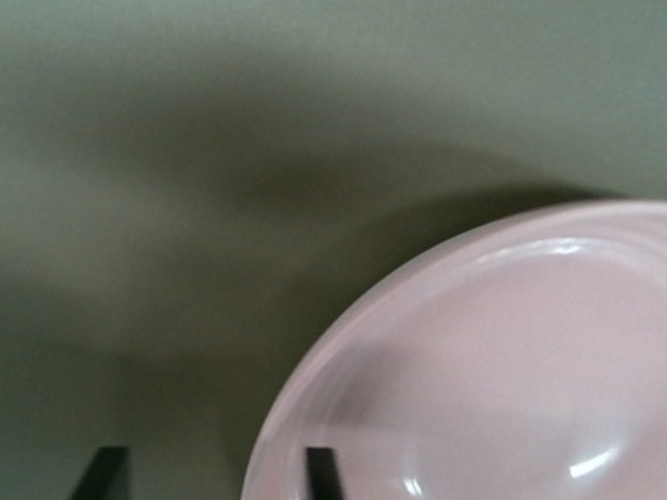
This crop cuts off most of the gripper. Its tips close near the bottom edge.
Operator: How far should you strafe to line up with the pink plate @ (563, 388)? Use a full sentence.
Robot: The left/right displacement of the pink plate @ (563, 388) relative to the tool tip is 11.8 centimeters to the right.
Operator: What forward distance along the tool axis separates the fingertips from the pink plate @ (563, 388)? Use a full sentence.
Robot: Along the gripper's pointing direction, the pink plate @ (563, 388) lies ahead of the fingertips by 6.6 centimeters.
